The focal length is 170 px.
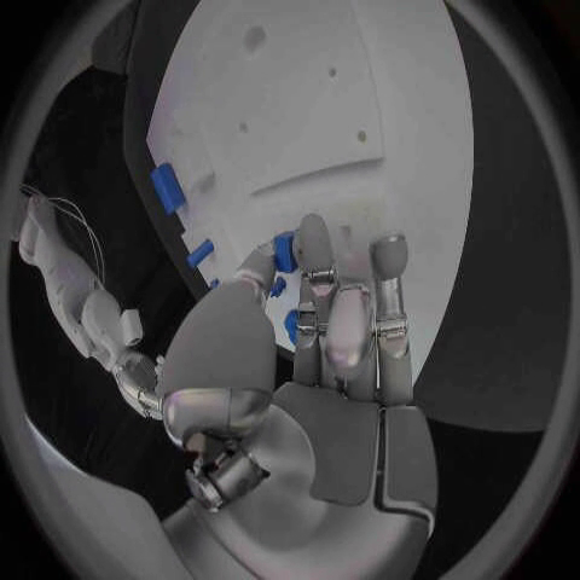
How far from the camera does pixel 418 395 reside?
183 mm

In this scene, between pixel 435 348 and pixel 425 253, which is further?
pixel 435 348

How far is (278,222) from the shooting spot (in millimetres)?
136

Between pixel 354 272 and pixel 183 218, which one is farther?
pixel 183 218

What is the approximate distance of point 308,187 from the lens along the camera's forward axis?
4.46 inches

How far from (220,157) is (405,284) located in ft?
0.624

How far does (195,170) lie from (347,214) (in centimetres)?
15.2

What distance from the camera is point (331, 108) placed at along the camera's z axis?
6.9 centimetres

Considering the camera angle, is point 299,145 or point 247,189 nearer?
point 299,145

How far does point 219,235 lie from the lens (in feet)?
0.636

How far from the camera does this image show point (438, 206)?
0.235 ft

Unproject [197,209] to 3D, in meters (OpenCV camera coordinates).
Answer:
(-0.145, -0.097, 0.213)

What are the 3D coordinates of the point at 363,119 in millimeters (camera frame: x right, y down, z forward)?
(35, -71, 65)

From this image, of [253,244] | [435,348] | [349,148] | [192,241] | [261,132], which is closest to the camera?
[349,148]

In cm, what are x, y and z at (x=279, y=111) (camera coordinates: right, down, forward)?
(-1.0, -9.2, 8.3)

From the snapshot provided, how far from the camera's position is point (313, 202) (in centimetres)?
11.0

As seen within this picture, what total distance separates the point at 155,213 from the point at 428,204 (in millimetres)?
602

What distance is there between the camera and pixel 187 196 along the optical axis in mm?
208

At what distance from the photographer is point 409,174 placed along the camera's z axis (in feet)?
0.240

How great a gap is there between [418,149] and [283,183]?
9.6cm

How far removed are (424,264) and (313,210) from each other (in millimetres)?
84

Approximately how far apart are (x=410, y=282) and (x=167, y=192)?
306 millimetres

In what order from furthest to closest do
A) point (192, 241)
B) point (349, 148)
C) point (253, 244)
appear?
point (192, 241) → point (253, 244) → point (349, 148)
